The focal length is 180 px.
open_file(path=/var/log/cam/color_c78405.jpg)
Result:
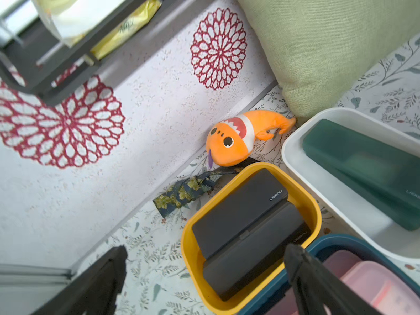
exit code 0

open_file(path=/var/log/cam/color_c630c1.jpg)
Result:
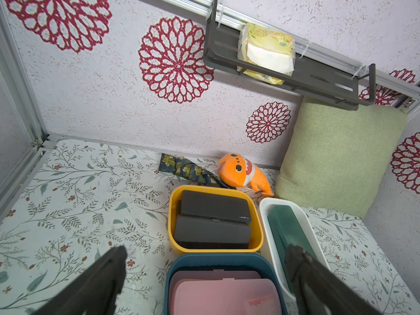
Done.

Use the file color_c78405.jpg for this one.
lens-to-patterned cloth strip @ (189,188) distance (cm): 43
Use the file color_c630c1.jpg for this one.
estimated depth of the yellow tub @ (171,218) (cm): 43
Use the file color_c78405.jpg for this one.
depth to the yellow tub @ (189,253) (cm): 34
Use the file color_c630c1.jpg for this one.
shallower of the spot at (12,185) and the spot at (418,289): spot at (12,185)
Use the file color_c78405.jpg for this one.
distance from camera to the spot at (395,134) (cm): 29
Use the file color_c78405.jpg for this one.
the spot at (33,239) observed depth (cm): 44
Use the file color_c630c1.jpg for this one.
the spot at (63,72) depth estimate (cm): 45
